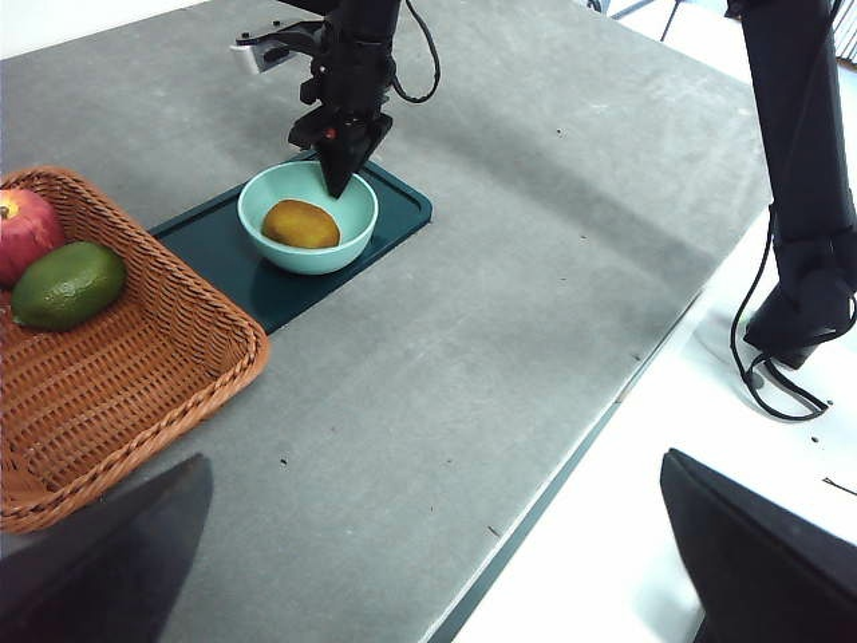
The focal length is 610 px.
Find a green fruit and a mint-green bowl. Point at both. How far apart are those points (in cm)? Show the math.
Green fruit: at (67, 287), depth: about 44.9 cm
Mint-green bowl: at (296, 180), depth: about 58.1 cm
Gap across the image: about 17.6 cm
Depth gap = 58.1 - 44.9 = 13.2 cm
Straight-line distance = sqrt(gap across the image^2 + depth gap^2) = sqrt(17.6^2 + 13.2^2) = 22.0 cm
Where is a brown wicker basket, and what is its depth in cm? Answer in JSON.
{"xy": [99, 394], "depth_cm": 44.7}
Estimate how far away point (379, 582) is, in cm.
39.9
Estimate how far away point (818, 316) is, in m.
0.506
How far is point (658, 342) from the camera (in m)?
0.572
